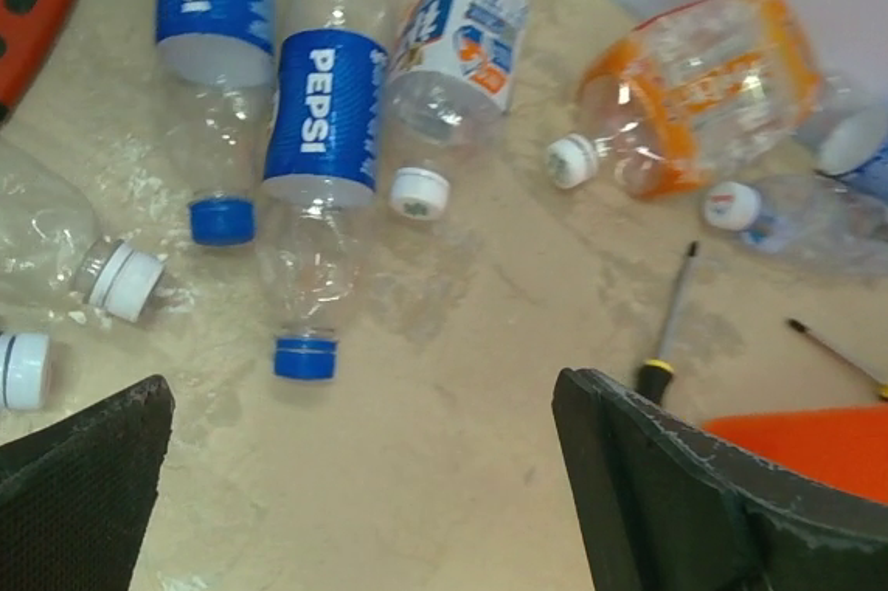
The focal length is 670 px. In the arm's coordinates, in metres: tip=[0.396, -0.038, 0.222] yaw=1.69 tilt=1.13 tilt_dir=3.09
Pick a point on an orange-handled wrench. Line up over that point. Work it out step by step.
Orange-handled wrench: at (0, 45)
Going straight down, the gripper lands at: (246, 419)
Offset right in the image ~ -0.130 m
Offset up in the image ~ 0.169 m
Image right, in the arm's axes = (cos(yaw), sin(yaw)) = (cos(1.69), sin(1.69)) = (-0.119, 0.993)
Image up, in the arm's axes = (-sin(yaw), cos(yaw)) = (-0.993, -0.119)
Move = offset right * image right + offset up * image up = -0.130 * (-0.119, 0.993) + 0.169 * (-0.993, -0.119) = (-0.152, -0.149) m
Target = tip + move = (0.396, -0.038) + (-0.152, -0.149) = (0.244, -0.187) m
Length of the move = sqrt((-0.152)**2 + (-0.149)**2) = 0.213 m
Already lined up (within 0.02 m)? 0.213 >= 0.02, so no
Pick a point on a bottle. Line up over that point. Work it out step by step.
Bottle: at (466, 22)
Going straight down, the gripper lands at: (246, 419)
Offset right in the image ~ 0.089 m
Offset up in the image ~ 0.204 m
Image right, in the arm's axes = (cos(yaw), sin(yaw)) = (cos(1.69), sin(1.69)) = (-0.119, 0.993)
Image up, in the arm's axes = (-sin(yaw), cos(yaw)) = (-0.993, -0.119)
Move = offset right * image right + offset up * image up = 0.089 * (-0.119, 0.993) + 0.204 * (-0.993, -0.119) = (-0.213, 0.064) m
Target = tip + move = (0.396, -0.038) + (-0.213, 0.064) = (0.183, 0.026) m
Length of the move = sqrt((-0.213)**2 + 0.064**2) = 0.222 m
Already lined up (within 0.02 m)? 0.222 >= 0.02, so no
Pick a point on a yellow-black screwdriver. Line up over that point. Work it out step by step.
Yellow-black screwdriver: at (654, 376)
Going straight down, the gripper lands at: (246, 419)
Offset right in the image ~ 0.243 m
Offset up in the image ~ 0.031 m
Image right, in the arm's axes = (cos(yaw), sin(yaw)) = (cos(1.69), sin(1.69)) = (-0.119, 0.993)
Image up, in the arm's axes = (-sin(yaw), cos(yaw)) = (-0.993, -0.119)
Move = offset right * image right + offset up * image up = 0.243 * (-0.119, 0.993) + 0.031 * (-0.993, -0.119) = (-0.060, 0.238) m
Target = tip + move = (0.396, -0.038) + (-0.060, 0.238) = (0.336, 0.200) m
Length of the move = sqrt((-0.060)**2 + 0.238**2) = 0.245 m
Already lined up (within 0.02 m)? 0.245 >= 0.02, so no
